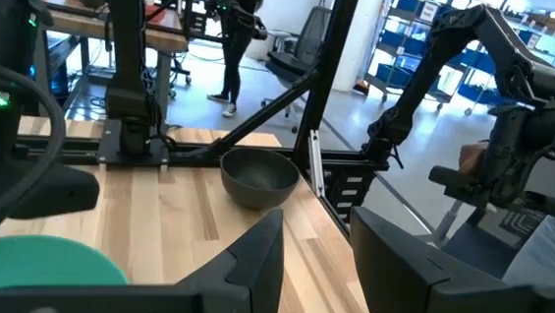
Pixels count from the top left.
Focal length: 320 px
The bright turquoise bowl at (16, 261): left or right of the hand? Left.
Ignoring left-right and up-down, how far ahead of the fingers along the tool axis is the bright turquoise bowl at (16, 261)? 9.4 centimeters.
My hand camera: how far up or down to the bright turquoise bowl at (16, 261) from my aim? Down by 8.7 centimeters.
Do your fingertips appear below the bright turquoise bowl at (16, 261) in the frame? No.
